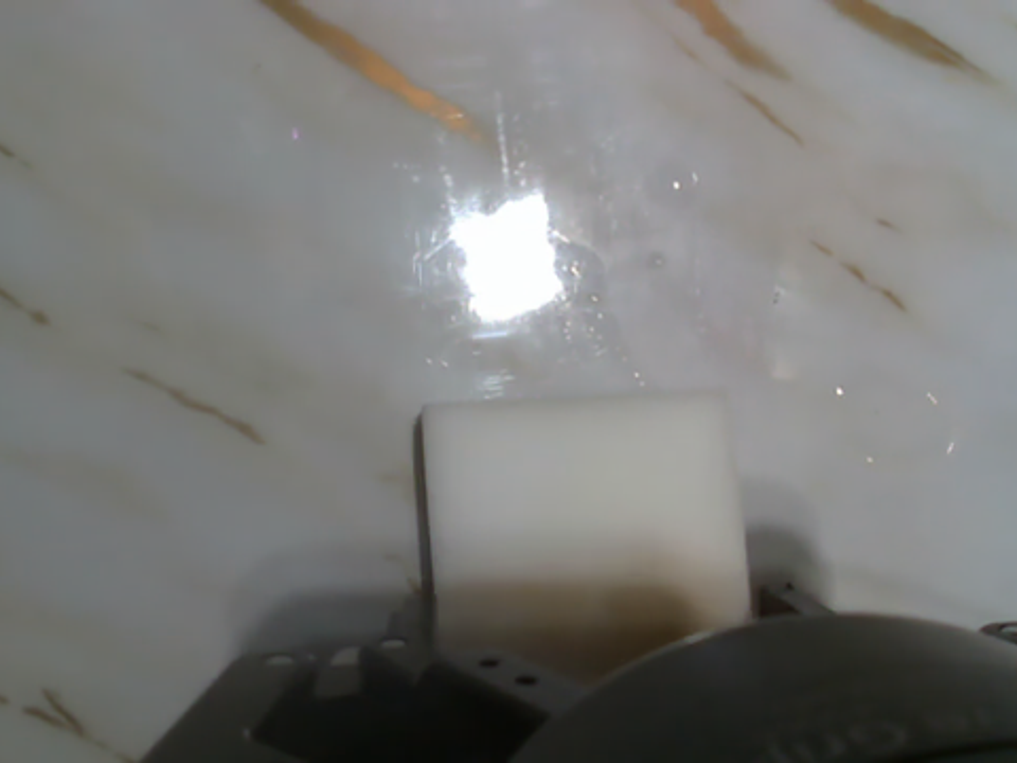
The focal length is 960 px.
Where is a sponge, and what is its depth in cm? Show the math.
Position in the image: (583, 516)
Edge pixels: (431, 547), (742, 527)
Apparent size = √((742 - 431)² + (547 - 527)²) = 312 px
Actual size ≈ 6.8 cm
Distance from the camera = focal length × actual size / apparent size = 960 × 6.8 / 312 = 20.9 cm
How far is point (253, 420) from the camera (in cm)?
23.5
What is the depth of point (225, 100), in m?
0.238
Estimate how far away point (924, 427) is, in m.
0.236
